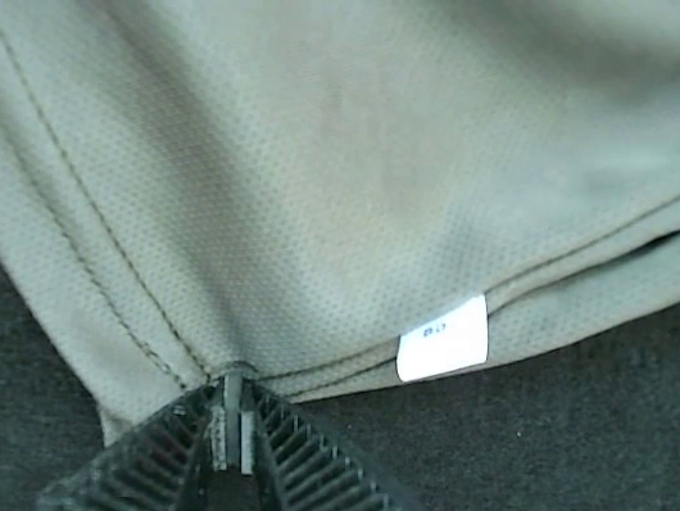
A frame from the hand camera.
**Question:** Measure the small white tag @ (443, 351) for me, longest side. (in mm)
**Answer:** Looks like 25 mm.

